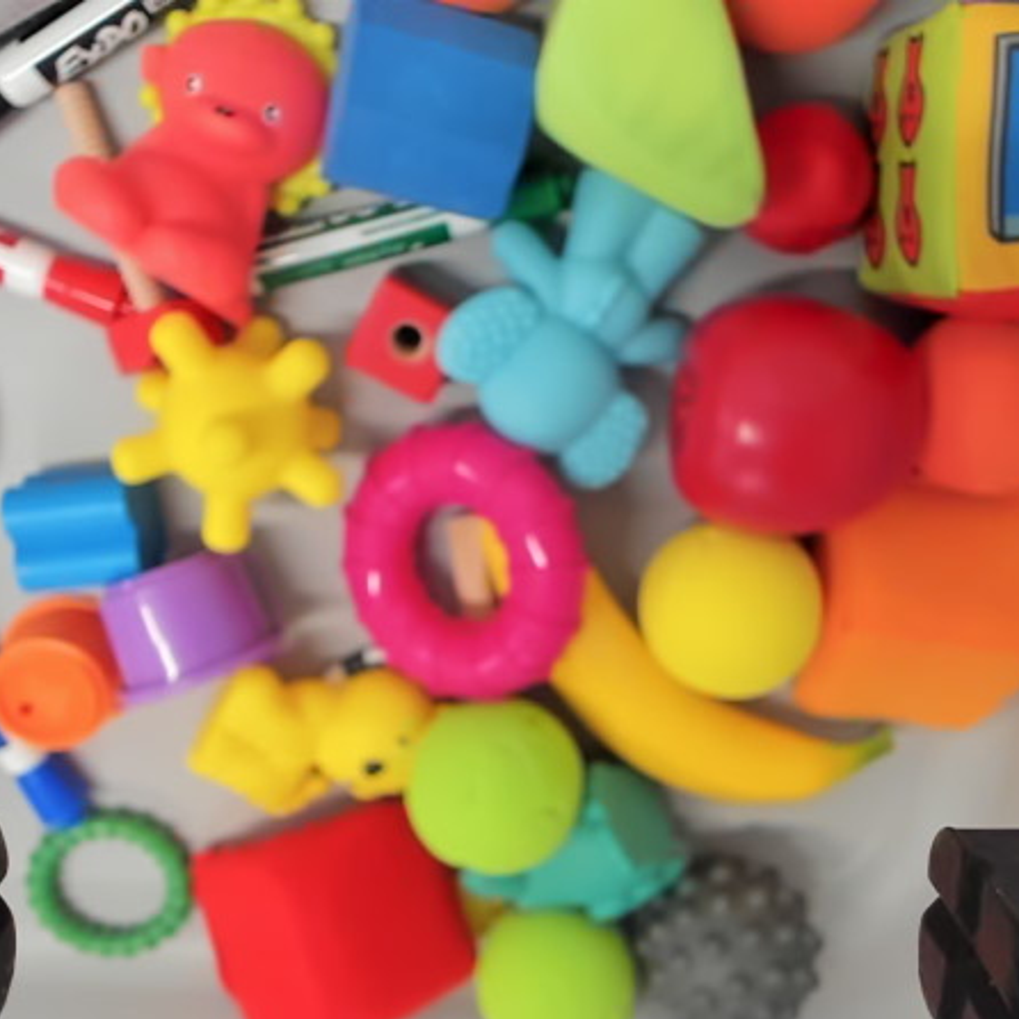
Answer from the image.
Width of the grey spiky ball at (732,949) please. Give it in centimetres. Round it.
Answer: Roughly 6 centimetres
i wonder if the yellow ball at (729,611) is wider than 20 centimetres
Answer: Nope
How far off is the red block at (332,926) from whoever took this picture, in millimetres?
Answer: Roughly 410 millimetres
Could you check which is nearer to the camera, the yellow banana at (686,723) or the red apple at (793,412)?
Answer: The red apple
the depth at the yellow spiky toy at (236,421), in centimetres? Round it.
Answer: Roughly 35 centimetres
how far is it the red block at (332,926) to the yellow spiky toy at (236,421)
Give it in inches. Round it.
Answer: Roughly 7 inches
